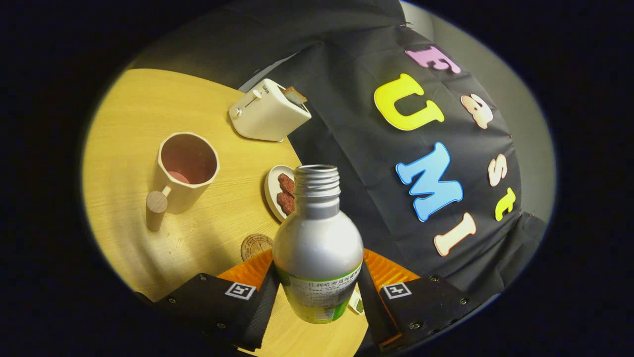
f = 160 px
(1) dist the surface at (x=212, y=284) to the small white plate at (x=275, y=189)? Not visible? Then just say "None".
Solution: About 13.3 inches.
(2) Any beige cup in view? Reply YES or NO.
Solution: YES.
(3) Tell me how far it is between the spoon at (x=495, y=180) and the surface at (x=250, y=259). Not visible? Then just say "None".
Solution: None
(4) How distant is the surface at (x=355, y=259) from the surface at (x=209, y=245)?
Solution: About 8.3 inches.
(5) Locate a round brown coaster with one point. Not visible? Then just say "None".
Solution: (x=255, y=245)
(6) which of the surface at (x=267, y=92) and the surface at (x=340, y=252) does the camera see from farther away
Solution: The surface at (x=267, y=92).
